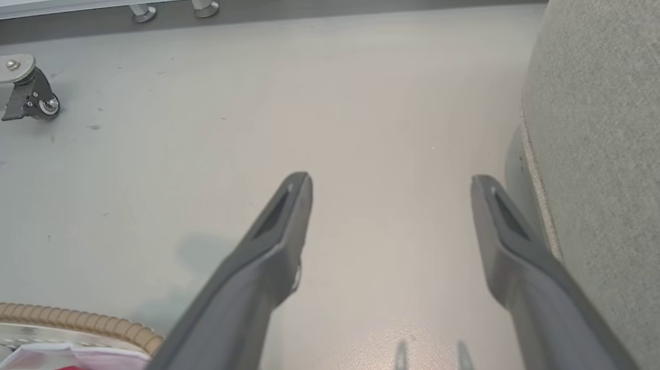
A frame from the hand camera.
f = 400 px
how much deeper in the frame is point (142, 333) than point (613, 309)
Use mm. Return JSON.
Answer:
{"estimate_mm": 62}
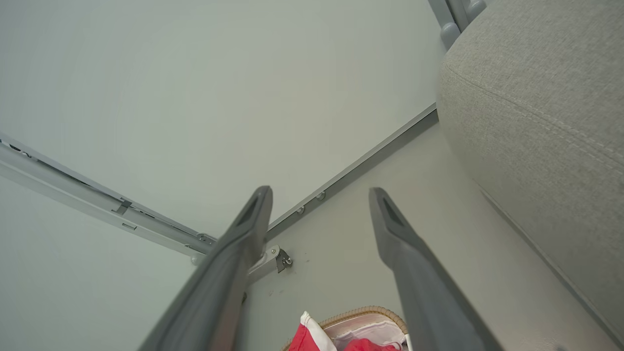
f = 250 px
how much deeper in the frame is point (82, 133) than point (469, 272)
Use mm. Return JSON.
Answer:
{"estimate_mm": 138}
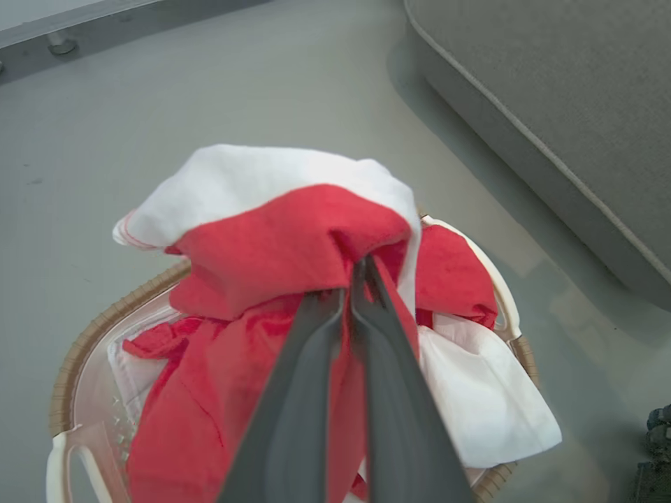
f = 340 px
how much deeper in the frame is point (287, 19) than point (78, 56)
Use mm. Return JSON.
Answer:
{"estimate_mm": 87}
